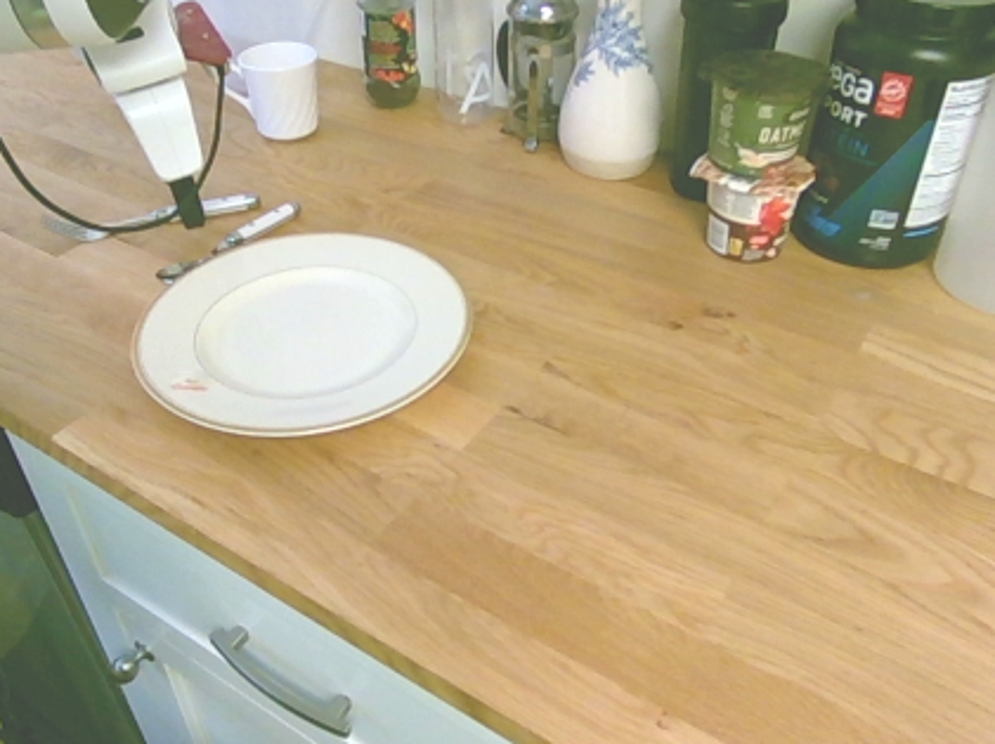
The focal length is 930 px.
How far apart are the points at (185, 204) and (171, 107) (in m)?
0.128
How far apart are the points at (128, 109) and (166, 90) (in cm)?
3.1
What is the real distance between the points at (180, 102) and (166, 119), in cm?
1.6
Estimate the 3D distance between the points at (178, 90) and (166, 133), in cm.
3.3
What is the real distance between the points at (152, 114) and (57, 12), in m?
0.120
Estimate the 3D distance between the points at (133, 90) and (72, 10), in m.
0.111
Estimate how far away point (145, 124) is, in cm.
69.6
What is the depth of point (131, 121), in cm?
69.1
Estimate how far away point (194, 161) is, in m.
0.731
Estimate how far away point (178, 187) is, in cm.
79.2
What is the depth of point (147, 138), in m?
0.702
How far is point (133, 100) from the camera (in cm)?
68.9
